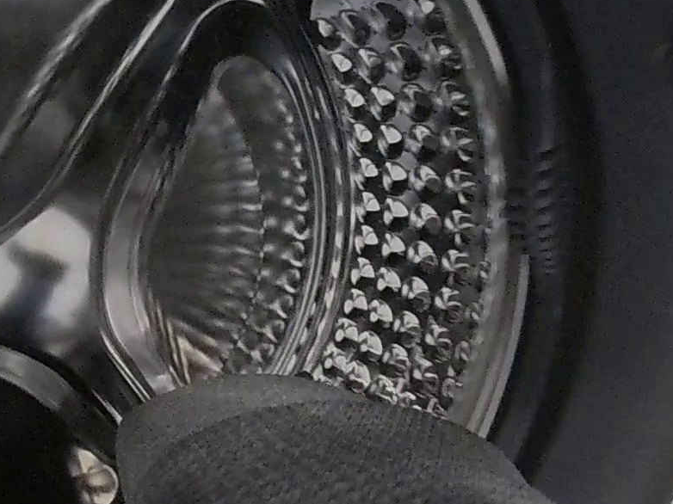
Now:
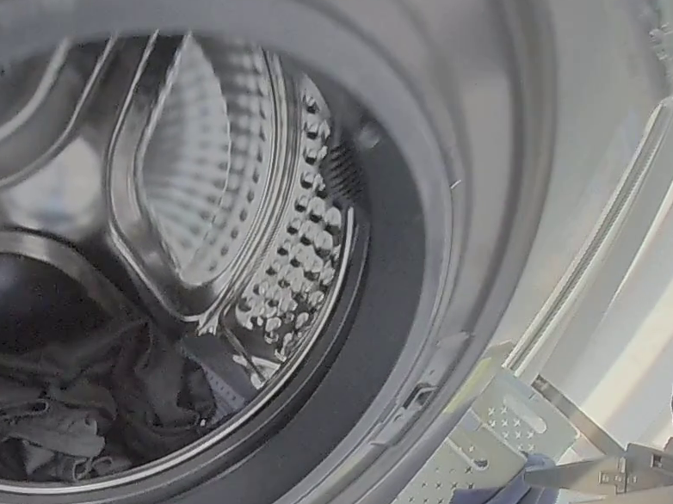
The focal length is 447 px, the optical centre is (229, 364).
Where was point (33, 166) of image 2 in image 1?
[2, 230]
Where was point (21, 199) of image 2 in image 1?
out of view
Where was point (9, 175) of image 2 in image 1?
out of view
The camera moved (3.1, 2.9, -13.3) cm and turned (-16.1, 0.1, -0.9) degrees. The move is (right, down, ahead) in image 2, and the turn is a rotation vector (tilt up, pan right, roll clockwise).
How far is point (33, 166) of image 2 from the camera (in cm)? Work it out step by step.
In image 1: (2, 230)
Lens distortion: too large to triangulate
Depth ≈ 34.1 cm
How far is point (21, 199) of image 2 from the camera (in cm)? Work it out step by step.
In image 1: out of view, so can't triangulate
Depth ≈ 35.7 cm
